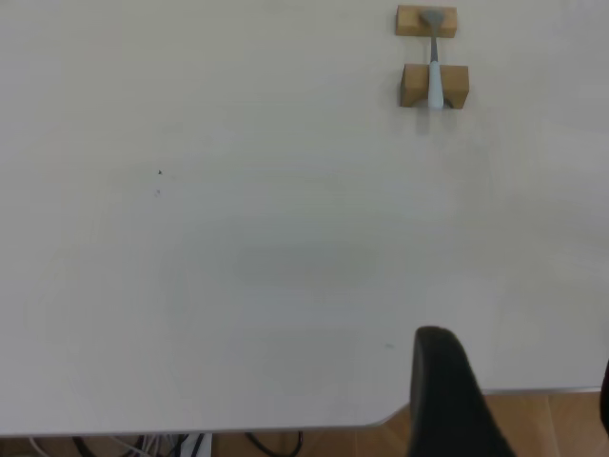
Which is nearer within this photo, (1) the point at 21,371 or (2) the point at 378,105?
(1) the point at 21,371

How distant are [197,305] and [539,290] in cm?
28.7

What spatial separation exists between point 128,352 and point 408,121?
33.3cm

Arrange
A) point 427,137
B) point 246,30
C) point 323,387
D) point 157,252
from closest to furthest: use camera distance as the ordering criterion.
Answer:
point 323,387
point 157,252
point 427,137
point 246,30

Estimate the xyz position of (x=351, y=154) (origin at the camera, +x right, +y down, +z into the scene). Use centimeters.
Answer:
(3.9, -7.7, 55.4)

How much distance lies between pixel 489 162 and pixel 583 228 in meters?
0.10

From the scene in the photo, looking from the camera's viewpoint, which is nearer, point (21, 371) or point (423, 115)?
point (21, 371)

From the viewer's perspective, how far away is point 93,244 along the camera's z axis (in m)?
0.52

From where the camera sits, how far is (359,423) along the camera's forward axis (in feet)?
1.47

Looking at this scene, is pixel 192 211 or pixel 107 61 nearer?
pixel 192 211

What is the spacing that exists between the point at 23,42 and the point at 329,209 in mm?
378

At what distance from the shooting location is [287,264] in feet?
1.66

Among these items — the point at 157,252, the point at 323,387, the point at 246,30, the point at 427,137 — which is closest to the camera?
the point at 323,387

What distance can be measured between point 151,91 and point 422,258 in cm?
31.6

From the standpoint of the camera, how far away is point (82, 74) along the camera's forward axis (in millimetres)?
599

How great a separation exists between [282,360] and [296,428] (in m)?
0.05

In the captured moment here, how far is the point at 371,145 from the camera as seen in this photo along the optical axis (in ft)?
1.83

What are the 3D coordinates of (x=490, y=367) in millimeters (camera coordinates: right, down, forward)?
(142, 105, 466)

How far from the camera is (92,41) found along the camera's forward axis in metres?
0.62

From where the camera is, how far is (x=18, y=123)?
1.881 feet

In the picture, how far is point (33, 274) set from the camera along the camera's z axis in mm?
504

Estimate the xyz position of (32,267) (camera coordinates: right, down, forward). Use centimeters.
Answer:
(-24.0, 2.7, 50.7)

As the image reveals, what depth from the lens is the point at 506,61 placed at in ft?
1.97
